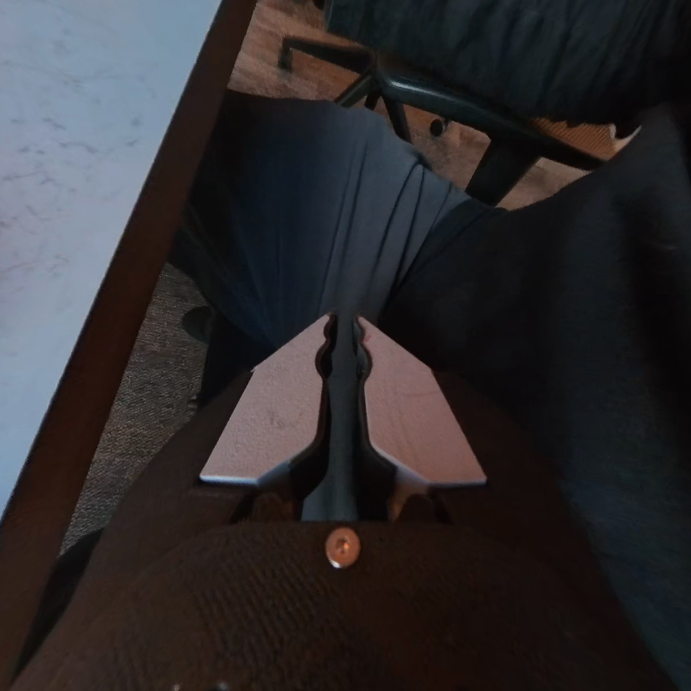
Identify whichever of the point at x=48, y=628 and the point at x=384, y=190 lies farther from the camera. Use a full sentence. Of the point at x=48, y=628 and the point at x=384, y=190, the one with the larger depth is the point at x=384, y=190.
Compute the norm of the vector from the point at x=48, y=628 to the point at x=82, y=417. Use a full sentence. The 3D distance between the point at x=48, y=628 and the point at x=82, y=417 comes to 11.1 cm.
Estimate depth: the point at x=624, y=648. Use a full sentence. The point at x=624, y=648 lies at roughly 4.2 cm from the camera.
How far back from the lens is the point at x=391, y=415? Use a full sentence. The camera sees the point at x=391, y=415 at a depth of 8.0 cm.
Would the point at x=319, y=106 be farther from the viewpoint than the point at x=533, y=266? yes
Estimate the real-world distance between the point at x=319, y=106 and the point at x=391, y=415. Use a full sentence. The distance from the point at x=319, y=106 to the point at x=391, y=415 is 25.6 cm.
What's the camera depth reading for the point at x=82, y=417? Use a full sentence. Looking through the camera, the point at x=82, y=417 is about 8.6 cm away.
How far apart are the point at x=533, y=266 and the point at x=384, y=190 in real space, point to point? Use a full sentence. The straight-line distance between the point at x=533, y=266 and the point at x=384, y=190 is 12.4 cm.
